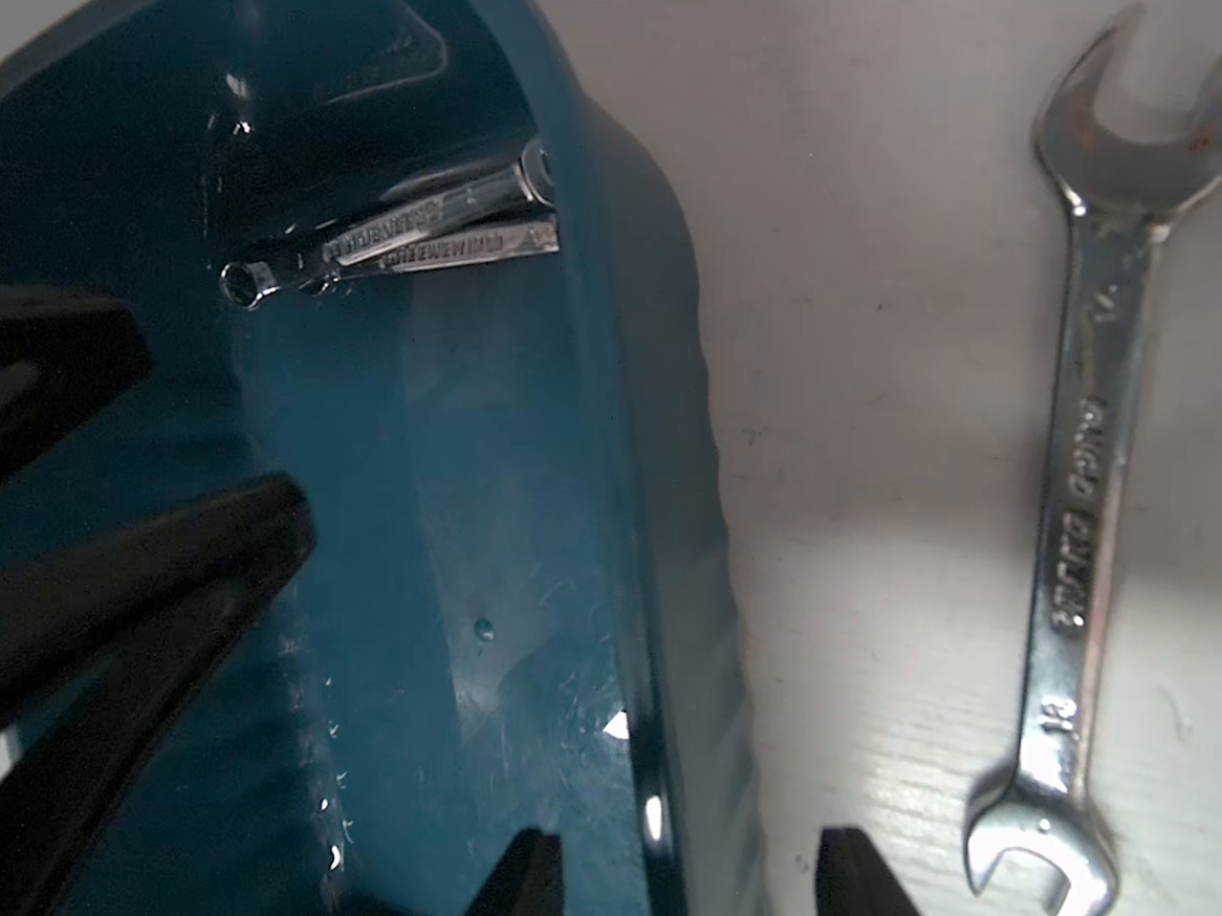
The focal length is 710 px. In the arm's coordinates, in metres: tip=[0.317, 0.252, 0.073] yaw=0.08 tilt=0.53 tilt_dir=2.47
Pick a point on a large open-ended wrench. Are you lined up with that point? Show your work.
Large open-ended wrench: at (1089, 493)
Going straight down, the gripper lands at: (684, 859)
Gap right in the image ≈ 0.052 m
Gap up in the image ≈ 0.044 m
Image right, in the arm's axes = (cos(yaw), sin(yaw)) = (cos(0.08), sin(0.08)) = (0.997, 0.080)
Image up, in the arm's axes = (-sin(yaw), cos(yaw)) = (-0.080, 0.997)
Move = gap right × image right + gap up × image up = 0.052 × (0.997, 0.080) + 0.044 × (-0.080, 0.997) = (0.048, 0.048) m
New position = tip + move = (0.317, 0.252) + (0.048, 0.048) = (0.365, 0.300) m
Distance to move = √(0.048² + 0.048²) = 0.068 m
Lined up (within 0.02 m)? 0.068 ≥ 0.02, so no
